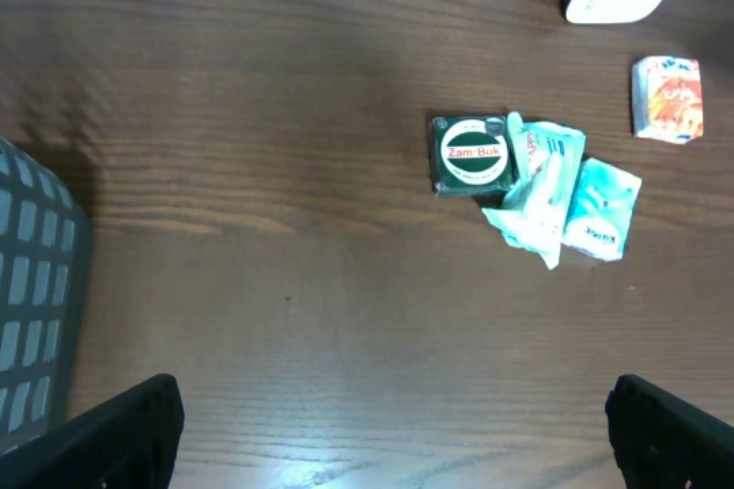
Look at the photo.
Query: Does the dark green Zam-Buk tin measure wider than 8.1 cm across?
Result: no
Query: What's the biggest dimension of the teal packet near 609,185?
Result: about 7.8 cm
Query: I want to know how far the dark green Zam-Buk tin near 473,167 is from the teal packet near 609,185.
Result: about 11.5 cm
